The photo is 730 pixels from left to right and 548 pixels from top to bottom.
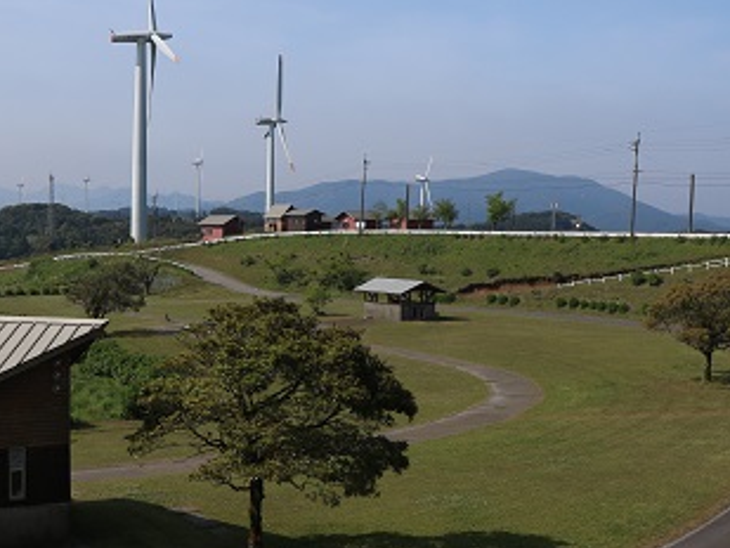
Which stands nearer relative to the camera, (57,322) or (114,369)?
(57,322)

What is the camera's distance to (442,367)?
6632cm

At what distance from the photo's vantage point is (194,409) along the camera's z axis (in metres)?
25.3

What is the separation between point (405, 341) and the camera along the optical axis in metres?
77.8

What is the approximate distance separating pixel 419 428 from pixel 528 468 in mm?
9511

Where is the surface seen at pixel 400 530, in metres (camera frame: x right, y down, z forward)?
(1.10, 8.11, 31.55)

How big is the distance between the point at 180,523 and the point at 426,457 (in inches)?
516

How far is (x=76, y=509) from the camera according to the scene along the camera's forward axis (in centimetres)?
3308

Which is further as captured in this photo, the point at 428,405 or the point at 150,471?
the point at 428,405

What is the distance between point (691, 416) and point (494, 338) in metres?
28.9

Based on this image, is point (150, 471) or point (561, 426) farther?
point (561, 426)

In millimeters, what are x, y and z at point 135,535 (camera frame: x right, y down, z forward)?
(-7050, 8032, 30191)

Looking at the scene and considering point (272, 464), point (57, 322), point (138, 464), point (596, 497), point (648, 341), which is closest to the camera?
point (272, 464)

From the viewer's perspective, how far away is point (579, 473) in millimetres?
38393

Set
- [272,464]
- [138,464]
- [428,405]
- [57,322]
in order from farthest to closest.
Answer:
[428,405] > [138,464] > [57,322] > [272,464]

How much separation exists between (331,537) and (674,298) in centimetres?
3226

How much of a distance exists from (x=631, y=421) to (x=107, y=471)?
980 inches

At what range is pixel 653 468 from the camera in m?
39.1

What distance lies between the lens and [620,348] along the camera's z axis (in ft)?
235

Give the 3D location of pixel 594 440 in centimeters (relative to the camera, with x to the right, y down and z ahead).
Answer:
(1006, 735, 4445)

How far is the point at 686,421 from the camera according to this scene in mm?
48389

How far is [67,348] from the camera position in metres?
28.4

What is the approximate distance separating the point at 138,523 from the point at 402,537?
8.48 m
